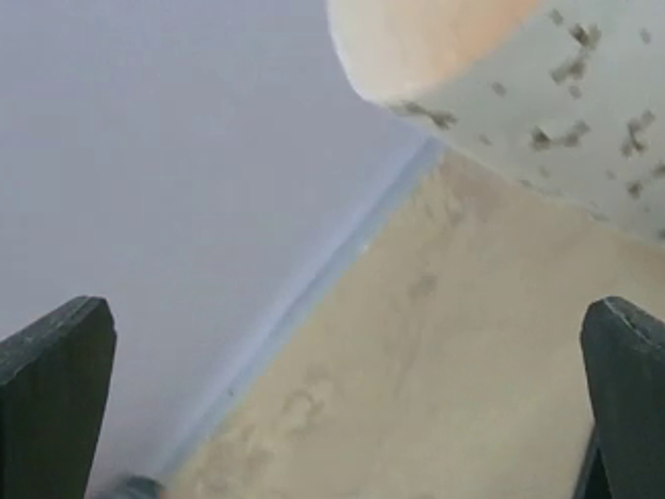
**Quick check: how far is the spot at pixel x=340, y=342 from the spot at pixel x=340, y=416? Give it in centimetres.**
Around 5.7 cm

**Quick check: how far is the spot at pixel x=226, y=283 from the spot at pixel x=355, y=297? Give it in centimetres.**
Around 9.7 cm

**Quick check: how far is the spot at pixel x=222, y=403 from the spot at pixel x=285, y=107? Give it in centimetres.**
Around 24.3 cm

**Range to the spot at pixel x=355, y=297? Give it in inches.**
Around 26.4 in

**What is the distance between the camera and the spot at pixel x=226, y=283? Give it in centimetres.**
Around 66.8 cm

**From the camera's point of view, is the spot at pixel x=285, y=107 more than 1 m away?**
No

